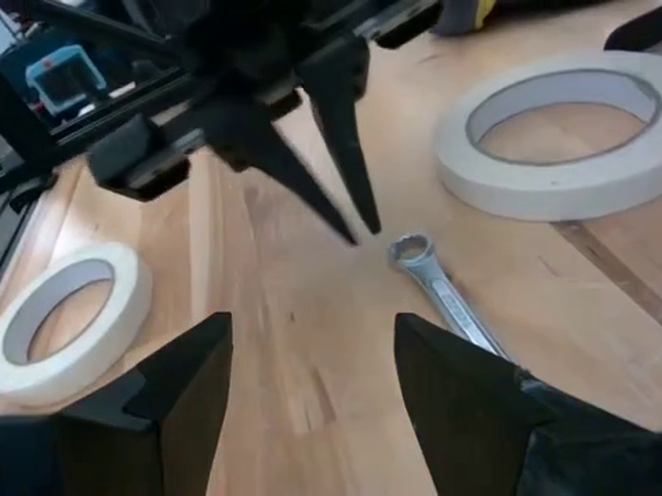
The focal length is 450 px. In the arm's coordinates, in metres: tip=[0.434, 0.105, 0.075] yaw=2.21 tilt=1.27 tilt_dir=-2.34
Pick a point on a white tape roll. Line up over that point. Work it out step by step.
White tape roll: pixel (39, 383)
Going straight down, the gripper lands at: (404, 459)
Gap right in the picture ~ -0.177 m
Gap up in the picture ~ 0.063 m
Picture right, in the arm's axes = (cos(yaw), sin(yaw)) = (cos(2.21), sin(2.21)) = (-0.597, 0.803)
Picture up, in the arm's axes = (-sin(yaw), cos(yaw)) = (-0.803, -0.597)
Move = gap right * picture right + gap up * picture up = -0.177 * (-0.597, 0.803) + 0.063 * (-0.803, -0.597) = (0.055, -0.180) m
New position = tip + move = (0.434, 0.105) + (0.055, -0.180) = (0.489, -0.075) m
Length of the move = sqrt(0.055**2 + (-0.180)**2) = 0.188 m
Lined up before moving (within 0.02 m)? 0.188 >= 0.02, so no
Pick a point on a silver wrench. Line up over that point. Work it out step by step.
Silver wrench: pixel (413, 250)
Going straight down, the gripper lands at: (404, 459)
Gap right in the picture ~ 0.027 m
Gap up in the picture ~ 0.096 m
Picture right, in the arm's axes = (cos(yaw), sin(yaw)) = (cos(2.21), sin(2.21)) = (-0.597, 0.803)
Picture up, in the arm's axes = (-sin(yaw), cos(yaw)) = (-0.803, -0.597)
Move = gap right * picture right + gap up * picture up = 0.027 * (-0.597, 0.803) + 0.096 * (-0.803, -0.597) = (-0.093, -0.036) m
New position = tip + move = (0.434, 0.105) + (-0.093, -0.036) = (0.341, 0.069) m
Length of the move = sqrt((-0.093)**2 + (-0.036)**2) = 0.100 m
Lined up before moving (within 0.02 m)? 0.100 >= 0.02, so no
